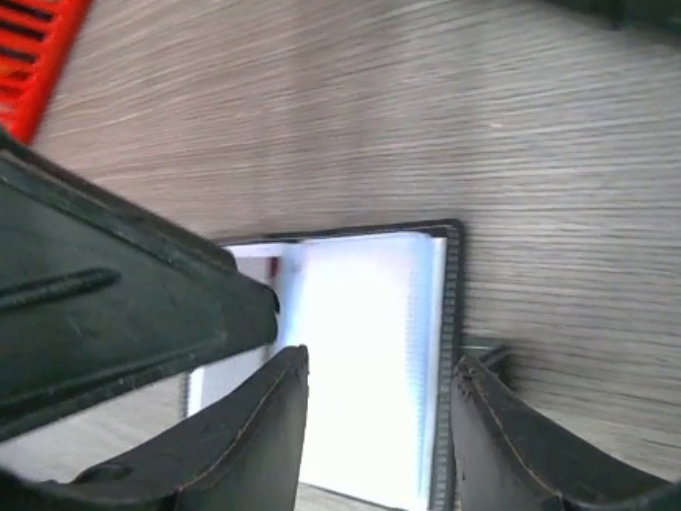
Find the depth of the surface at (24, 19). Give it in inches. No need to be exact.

About 16 inches.

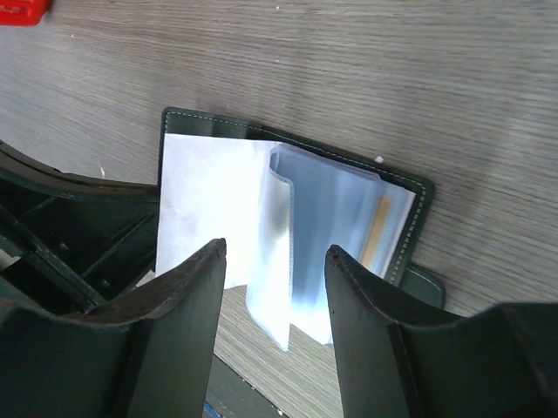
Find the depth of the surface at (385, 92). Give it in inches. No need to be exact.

About 6 inches.

